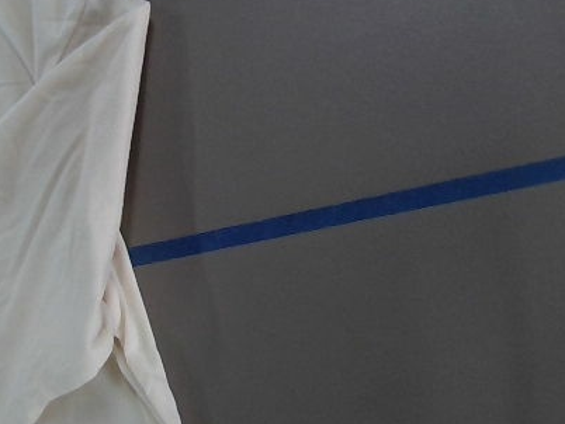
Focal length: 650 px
Report the point-to-point distance between the point at (20, 87) and the point at (41, 145).
Options: 1.6 in | 0.2 in | 0.4 in | 0.8 in
Answer: 1.6 in
Say the depth of the point at (427, 333).
Options: 8.0 in | 11.8 in
Answer: 11.8 in
How far from the camera would you say the point at (20, 87) is?
Options: 19.6 in | 13.2 in
Answer: 13.2 in
Tell me the distance from the viewpoint to the point at (186, 226).
Options: 21.6 in | 12.5 in | 37.2 in
Answer: 12.5 in
